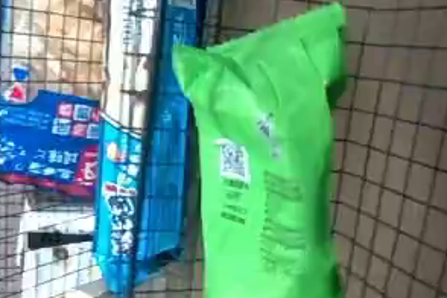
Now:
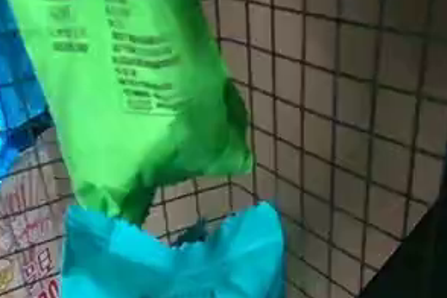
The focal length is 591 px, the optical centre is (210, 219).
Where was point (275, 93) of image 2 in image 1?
[369, 276]
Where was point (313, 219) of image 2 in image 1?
out of view
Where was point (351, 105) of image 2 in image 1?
out of view
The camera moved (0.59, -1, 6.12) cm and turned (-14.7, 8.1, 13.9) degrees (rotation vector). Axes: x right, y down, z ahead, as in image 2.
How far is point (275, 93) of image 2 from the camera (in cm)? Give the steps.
Same point in image 1: (369, 276)
Lens distortion: small
Without the rotation = (369, 276) rotated by (14.7, -8.1, -13.9) degrees = (275, 96)
Disparity in y = 96 − 93 = 3 px, too small to triangulate
Depth ≈ 66.3 cm
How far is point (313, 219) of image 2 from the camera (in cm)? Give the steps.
Same point in image 1: out of view, so can't triangulate
Depth ≈ 77.5 cm
